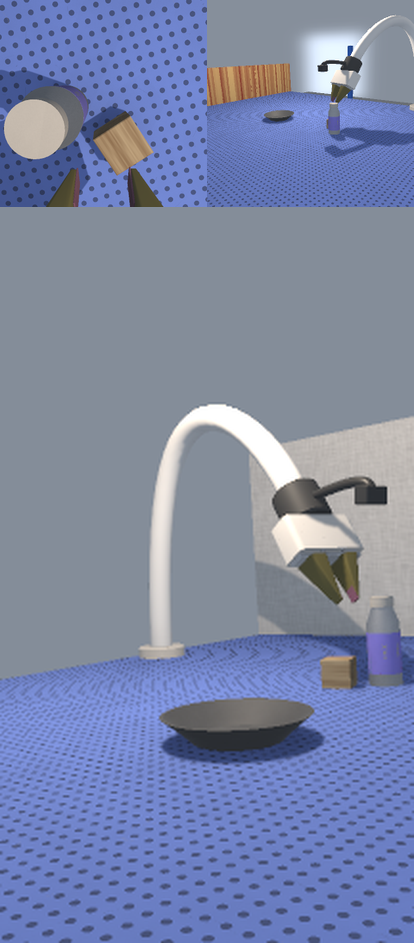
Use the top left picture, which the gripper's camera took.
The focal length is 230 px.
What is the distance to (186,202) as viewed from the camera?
0.24 m

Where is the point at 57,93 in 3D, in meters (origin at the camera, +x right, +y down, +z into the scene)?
(-0.028, -0.006, 0.138)

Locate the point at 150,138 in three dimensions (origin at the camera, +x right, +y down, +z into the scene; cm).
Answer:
(4.8, 3.5, 23.0)

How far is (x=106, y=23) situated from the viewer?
21.9 cm

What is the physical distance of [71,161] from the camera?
0.23m

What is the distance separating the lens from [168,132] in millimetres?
229

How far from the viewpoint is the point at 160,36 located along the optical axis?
0.726 feet

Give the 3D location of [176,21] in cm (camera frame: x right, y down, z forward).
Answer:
(7.0, -7.9, 22.0)

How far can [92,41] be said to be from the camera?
221 millimetres

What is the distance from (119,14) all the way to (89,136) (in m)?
0.12

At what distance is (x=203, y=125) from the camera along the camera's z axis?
0.23 metres

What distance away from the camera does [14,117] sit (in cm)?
11.2

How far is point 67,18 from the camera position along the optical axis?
219 mm
